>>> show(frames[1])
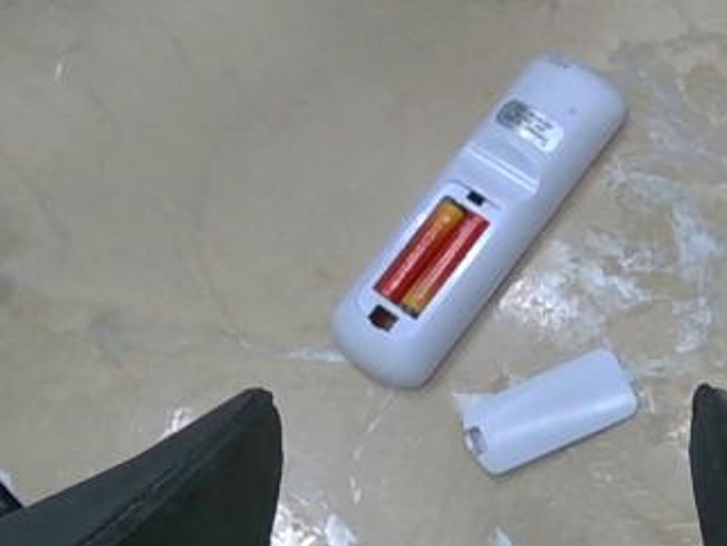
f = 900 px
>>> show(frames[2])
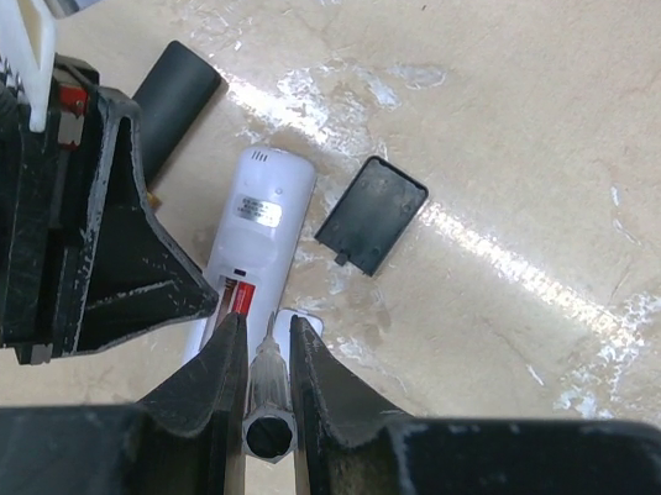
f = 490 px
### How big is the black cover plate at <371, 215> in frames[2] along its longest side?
6.0 cm

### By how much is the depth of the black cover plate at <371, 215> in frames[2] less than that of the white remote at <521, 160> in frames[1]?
6.9 cm

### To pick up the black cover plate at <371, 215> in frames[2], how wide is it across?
3.8 cm

